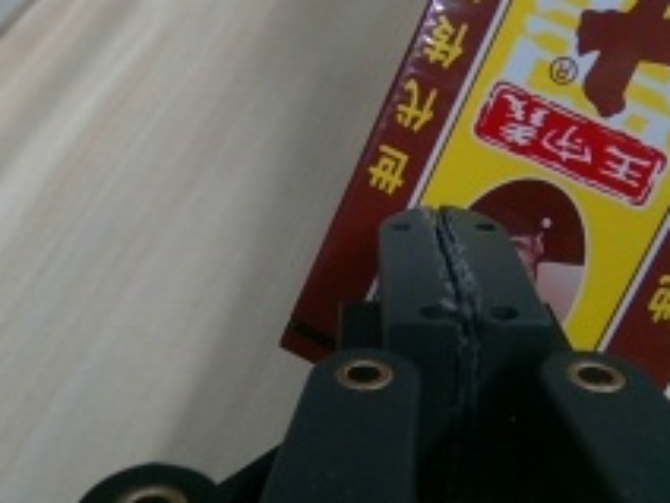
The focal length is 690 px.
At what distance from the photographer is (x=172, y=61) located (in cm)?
21.4

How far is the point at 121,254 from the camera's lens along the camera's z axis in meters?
0.178

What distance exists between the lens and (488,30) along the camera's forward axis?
108 mm

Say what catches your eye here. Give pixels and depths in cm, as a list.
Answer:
- box (636, 64): 12.0 cm

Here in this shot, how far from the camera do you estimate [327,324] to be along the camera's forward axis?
5.15 inches

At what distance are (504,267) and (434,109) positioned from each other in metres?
0.037

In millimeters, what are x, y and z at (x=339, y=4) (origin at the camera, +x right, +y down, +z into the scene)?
(2, -86, 235)

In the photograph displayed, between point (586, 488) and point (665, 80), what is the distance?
0.285 ft

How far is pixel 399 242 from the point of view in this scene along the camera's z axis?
98mm

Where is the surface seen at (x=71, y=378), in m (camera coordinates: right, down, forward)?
(-0.059, 0.028, 0.160)

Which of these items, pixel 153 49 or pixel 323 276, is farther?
pixel 153 49

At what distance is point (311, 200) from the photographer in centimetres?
19.1

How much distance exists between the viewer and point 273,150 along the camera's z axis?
0.199 meters

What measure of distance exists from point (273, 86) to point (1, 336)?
4.07 inches

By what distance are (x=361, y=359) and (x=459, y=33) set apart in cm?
6.2

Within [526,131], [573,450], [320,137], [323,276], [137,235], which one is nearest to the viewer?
[573,450]

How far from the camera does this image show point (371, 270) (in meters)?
0.126

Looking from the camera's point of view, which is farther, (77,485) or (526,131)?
(77,485)
